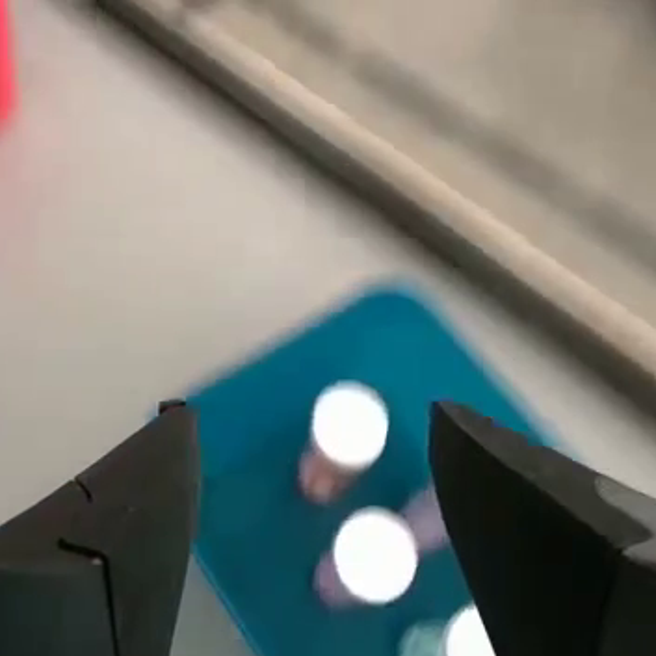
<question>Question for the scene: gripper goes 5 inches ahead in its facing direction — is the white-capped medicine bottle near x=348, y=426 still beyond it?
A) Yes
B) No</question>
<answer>B</answer>
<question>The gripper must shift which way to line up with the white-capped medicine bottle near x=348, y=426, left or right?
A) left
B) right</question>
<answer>B</answer>
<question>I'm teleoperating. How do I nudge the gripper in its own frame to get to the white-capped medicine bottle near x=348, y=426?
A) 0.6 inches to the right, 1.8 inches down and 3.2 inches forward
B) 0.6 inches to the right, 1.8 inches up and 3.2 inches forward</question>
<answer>A</answer>
